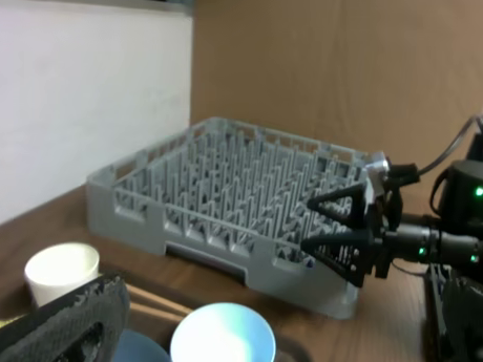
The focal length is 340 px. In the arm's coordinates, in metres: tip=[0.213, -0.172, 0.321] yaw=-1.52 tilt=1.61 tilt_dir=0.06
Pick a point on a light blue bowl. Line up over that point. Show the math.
Light blue bowl: at (223, 334)
Where the gripper would land: below the picture
Offset right in the picture ≈ -0.036 m
Offset up in the picture ≈ 0.252 m
Picture right, in the arm's axes = (cos(yaw), sin(yaw)) = (cos(-1.52), sin(-1.52)) = (0.051, -0.999)
Picture up, in the arm's axes = (-sin(yaw), cos(yaw)) = (0.999, 0.051)
Move = offset right * picture right + offset up * picture up = -0.036 * (0.051, -0.999) + 0.252 * (0.999, 0.051) = (0.250, 0.049) m
New position = tip + move = (0.213, -0.172) + (0.250, 0.049) = (0.463, -0.123) m
Distance to move = sqrt(0.250^2 + 0.049^2) = 0.255 m
Lined up to begin with (within 0.02 m)? 0.255 >= 0.02, so no
